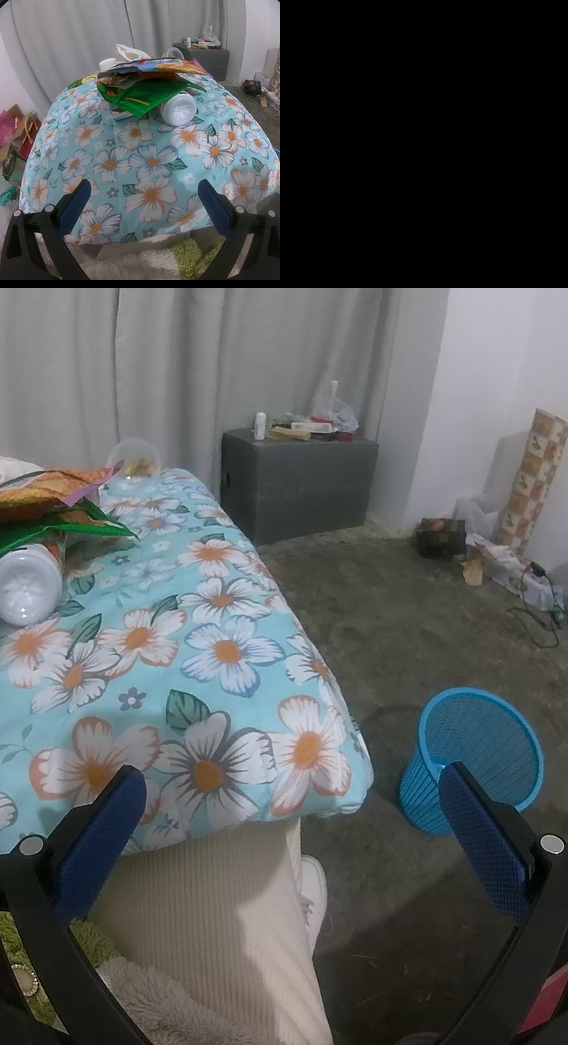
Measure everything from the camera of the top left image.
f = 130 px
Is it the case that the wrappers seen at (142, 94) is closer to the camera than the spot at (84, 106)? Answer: yes
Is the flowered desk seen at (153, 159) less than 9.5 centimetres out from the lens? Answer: no
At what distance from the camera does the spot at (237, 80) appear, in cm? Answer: 109.0 centimetres
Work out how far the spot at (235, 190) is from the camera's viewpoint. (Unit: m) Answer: 0.141 metres
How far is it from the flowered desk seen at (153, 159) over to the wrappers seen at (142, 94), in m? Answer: 0.098 metres
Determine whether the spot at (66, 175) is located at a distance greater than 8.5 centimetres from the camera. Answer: yes
